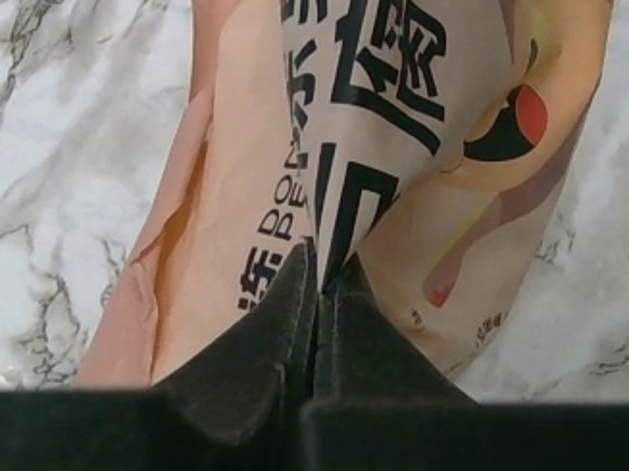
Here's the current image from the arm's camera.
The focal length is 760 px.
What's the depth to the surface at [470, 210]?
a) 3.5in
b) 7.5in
b
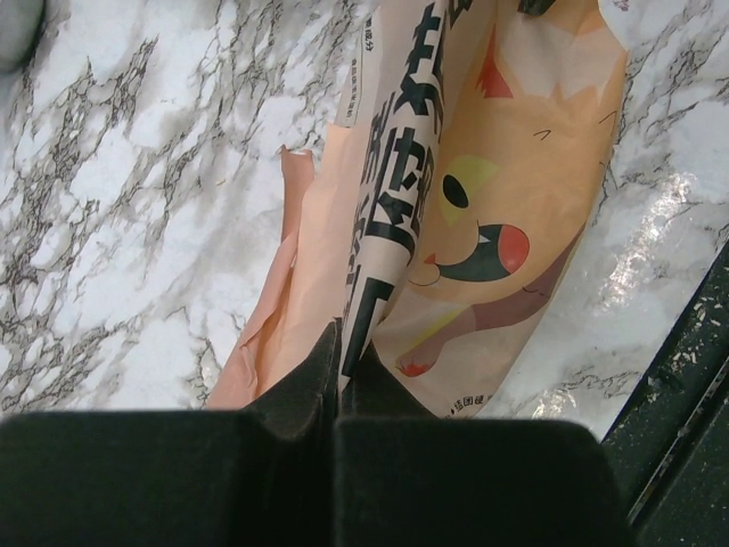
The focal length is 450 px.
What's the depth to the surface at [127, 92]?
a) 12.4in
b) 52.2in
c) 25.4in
a
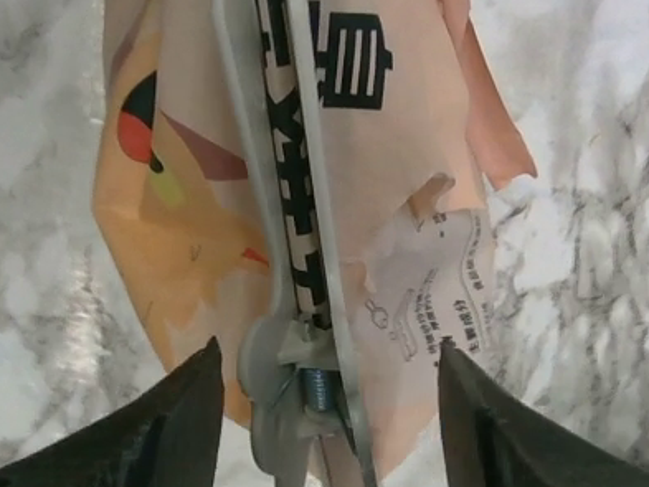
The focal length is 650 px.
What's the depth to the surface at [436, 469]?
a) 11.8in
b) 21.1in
a
